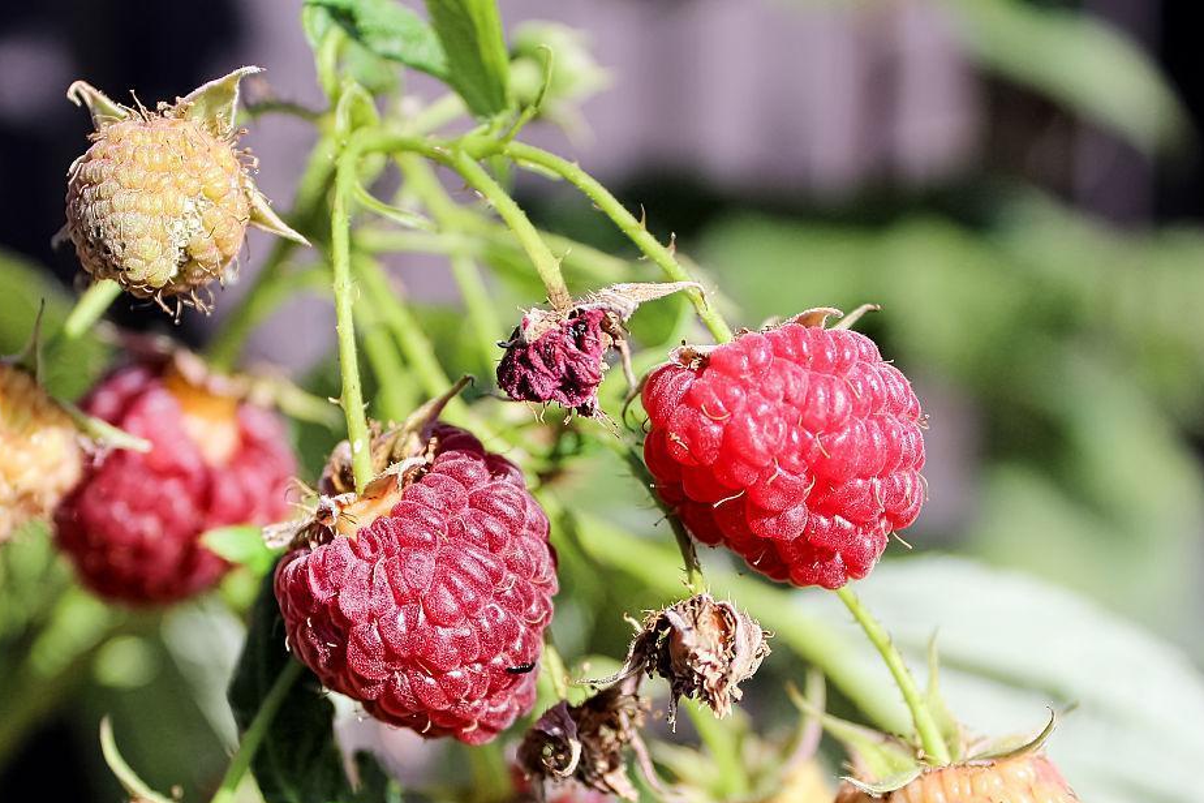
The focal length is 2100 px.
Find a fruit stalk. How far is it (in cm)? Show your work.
Pixel: (348, 317)
Endpoints: (342, 154), (357, 482)
Apparent size = √((357 - 342)² + (482 - 154)²) = 328 px
Real size ≈ 2.3 cm
Distance from the camera = focal length · real size / apparent size = 2100 · 2.3 / 328 = 14.7 cm
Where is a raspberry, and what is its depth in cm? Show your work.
Pixel: (430, 596)
Endpoints: (374, 715), (493, 454)
Apparent size = √((493 - 374)² + (715 - 454)²) = 287 px
Real size ≈ 2.0 cm
Distance from the camera = focal length · real size / apparent size = 2100 · 2.0 / 287 = 14.6 cm
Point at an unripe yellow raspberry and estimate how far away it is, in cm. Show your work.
Pixel: (164, 193)
Endpoints: (153, 300), (177, 99)
Apparent size = √((177 - 153)² + (300 - 99)²) = 202 px
Real size ≈ 1.4 cm
Distance from the camera = focal length · real size / apparent size = 2100 · 1.4 / 202 = 14.6 cm
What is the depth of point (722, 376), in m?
0.145
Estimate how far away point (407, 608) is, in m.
0.145
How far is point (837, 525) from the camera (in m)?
0.146
